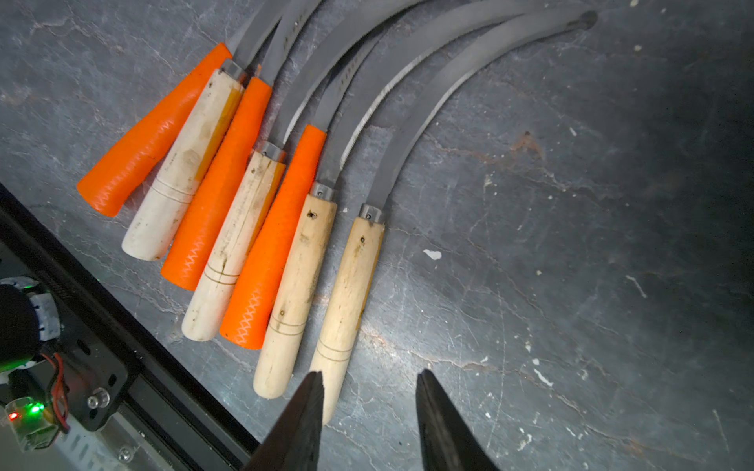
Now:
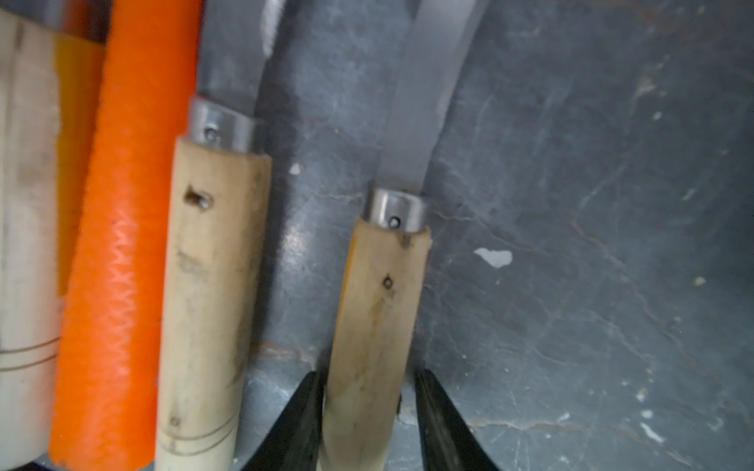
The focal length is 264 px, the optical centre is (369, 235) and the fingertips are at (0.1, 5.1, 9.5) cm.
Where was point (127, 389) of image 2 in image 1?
[261, 300]
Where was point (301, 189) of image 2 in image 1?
[346, 218]
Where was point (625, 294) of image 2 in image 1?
[502, 278]
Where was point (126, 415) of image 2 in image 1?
[257, 314]
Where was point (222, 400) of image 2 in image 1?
[302, 308]
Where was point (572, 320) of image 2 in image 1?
[477, 292]
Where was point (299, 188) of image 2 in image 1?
[345, 218]
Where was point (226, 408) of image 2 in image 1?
[302, 314]
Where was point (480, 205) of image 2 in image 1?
[424, 228]
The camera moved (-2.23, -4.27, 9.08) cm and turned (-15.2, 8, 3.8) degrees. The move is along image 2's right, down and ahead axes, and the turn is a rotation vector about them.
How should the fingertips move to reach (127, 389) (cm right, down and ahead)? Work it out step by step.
Same point in image 1: (261, 300)
Lens distortion: small
With the camera's turn undone = (261, 300) rotated by (15.2, -8, -3.8) degrees = (222, 239)
Disparity in y = 239 - 389 = -150 px
Pixels from centre = 239 - 235 = 4 px
Depth = (focal length * move down - pixels from centre * move ahead) / disparity = (264 * (-4.27) - 4 * 9.08) / (-150) = (-1127.28 - 36.32) / (-150) = -1163.6 / (-150) = 7.8 cm
Right of the camera: about -7.2 cm
Down from the camera: about 4.3 cm
From the fingertips = (right, down, depth) - fingertips = (-7.2, 4.3, 7.8) - (0.1, 5.1, 9.5) = (-7.3, -0.8, -1.7) cm
Between the fingers? no
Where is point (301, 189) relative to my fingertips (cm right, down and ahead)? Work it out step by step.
Same point in image 1: (346, 218)
Lens distortion: small
With the camera's turn undone = (346, 218) rotated by (15.2, -8, -3.8) degrees = (302, 146)
Disparity in y = 146 - 189 = -43 px
Pixels from centre = 146 - 235 = -89 px
Depth = (focal length * move down - pixels from centre * move ahead) / disparity = (264 * (-4.27) - (-89) * 9.08) / (-43) = (-1127.28 - (-808.12)) / (-43) = -319.16 / (-43) = 7.4 cm
Right of the camera = (x - centre x) * depth / focal length = (301 - 369) * 7.4 / 264 = -1.9 cm
Down from the camera = (y - centre y) * depth / focal length = (189 - 235) * 7.4 / 264 = -1.3 cm
From the fingertips = (right, down, depth) - fingertips = (-1.9, -1.3, 7.4) - (0.1, 5.1, 9.5) = (-2.0, -6.4, -2.1) cm
Between the fingers? no
